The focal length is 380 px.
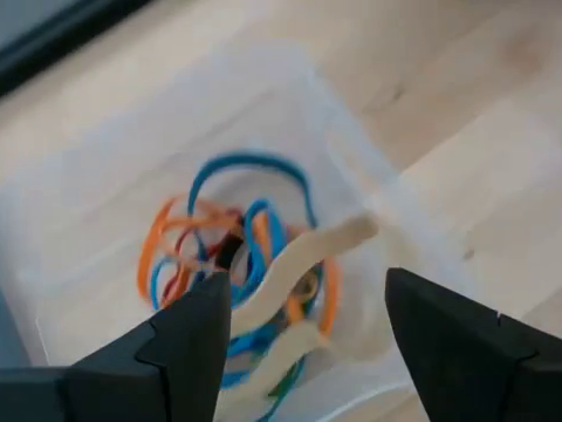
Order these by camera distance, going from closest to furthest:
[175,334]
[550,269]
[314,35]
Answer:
[175,334] → [550,269] → [314,35]

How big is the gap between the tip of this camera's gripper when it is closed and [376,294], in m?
0.107

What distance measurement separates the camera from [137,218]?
23.0 centimetres

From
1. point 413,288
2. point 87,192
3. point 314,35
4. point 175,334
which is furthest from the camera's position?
point 314,35

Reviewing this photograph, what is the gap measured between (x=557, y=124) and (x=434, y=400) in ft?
0.695

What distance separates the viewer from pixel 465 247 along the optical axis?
0.679ft

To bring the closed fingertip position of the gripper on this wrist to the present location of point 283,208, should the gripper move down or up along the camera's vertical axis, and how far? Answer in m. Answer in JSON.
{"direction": "up", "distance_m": 0.022}

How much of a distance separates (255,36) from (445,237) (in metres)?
0.182

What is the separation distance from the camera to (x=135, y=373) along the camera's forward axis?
0.053 m

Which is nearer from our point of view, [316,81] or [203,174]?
[203,174]

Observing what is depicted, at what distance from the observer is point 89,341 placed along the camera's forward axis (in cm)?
20.9

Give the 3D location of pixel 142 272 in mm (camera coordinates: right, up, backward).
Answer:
(-79, -35, -214)

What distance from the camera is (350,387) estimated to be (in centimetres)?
19.1

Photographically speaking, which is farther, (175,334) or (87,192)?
(87,192)

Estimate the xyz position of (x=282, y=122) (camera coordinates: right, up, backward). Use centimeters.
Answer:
(0.1, 5.6, -24.1)

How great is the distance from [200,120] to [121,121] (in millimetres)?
56

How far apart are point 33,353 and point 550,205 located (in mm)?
301

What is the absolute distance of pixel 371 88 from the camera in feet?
0.797

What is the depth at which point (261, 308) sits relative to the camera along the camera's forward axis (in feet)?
0.486

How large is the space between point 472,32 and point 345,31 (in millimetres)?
81

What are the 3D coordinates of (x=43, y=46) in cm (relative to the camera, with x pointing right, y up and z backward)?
(-16.6, 11.5, -25.9)

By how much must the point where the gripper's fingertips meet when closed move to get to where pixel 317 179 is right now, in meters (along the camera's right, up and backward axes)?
(0.015, 0.039, -0.117)

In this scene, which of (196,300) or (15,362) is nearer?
(196,300)

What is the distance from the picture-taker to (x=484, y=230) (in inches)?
8.23

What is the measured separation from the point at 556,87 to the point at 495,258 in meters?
0.116

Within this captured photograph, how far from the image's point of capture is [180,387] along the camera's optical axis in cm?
6.4

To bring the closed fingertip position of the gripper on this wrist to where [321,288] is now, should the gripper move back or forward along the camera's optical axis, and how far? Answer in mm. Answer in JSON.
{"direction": "forward", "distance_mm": 92}
